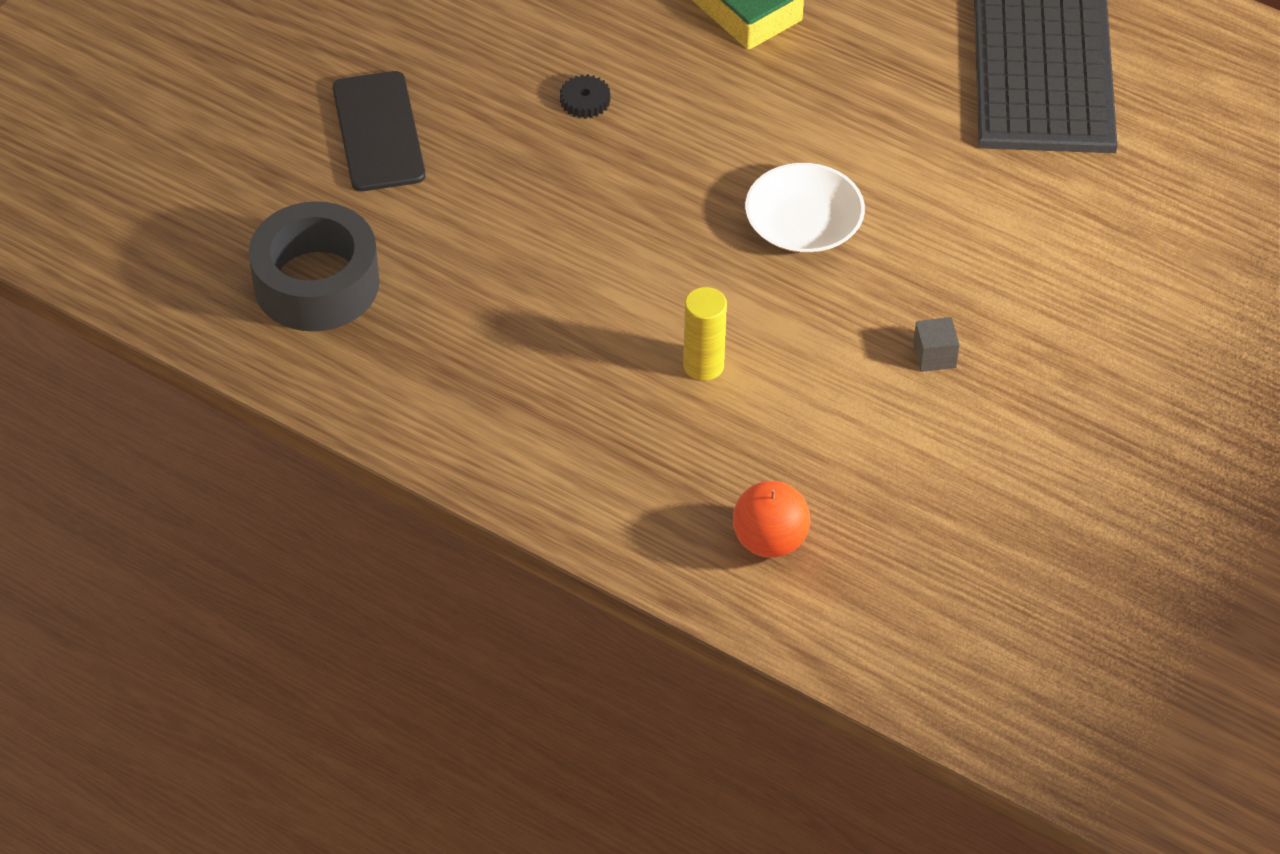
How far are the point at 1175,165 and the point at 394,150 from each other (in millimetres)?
738

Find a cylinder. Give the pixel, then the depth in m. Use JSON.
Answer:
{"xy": [704, 333], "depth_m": 2.621}

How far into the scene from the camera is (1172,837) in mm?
2390

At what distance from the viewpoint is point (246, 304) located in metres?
2.73

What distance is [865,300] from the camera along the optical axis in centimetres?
273.3

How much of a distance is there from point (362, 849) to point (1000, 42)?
106.9cm

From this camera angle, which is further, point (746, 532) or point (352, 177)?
point (352, 177)

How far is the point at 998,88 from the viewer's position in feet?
9.44

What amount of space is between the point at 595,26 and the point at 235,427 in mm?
805

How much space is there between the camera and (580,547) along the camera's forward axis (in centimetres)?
256.1

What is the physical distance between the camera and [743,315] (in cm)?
272.1

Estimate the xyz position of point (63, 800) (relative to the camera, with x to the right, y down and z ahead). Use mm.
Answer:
(-614, 398, 3194)

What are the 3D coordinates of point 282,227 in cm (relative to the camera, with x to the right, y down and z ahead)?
(-32.4, -18.1, 272.0)

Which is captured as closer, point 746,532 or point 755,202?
point 746,532

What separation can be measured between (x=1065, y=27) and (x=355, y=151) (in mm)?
702

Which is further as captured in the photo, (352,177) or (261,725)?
(261,725)

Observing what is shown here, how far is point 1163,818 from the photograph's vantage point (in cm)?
240.0

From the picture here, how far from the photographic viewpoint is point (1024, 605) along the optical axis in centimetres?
252.7
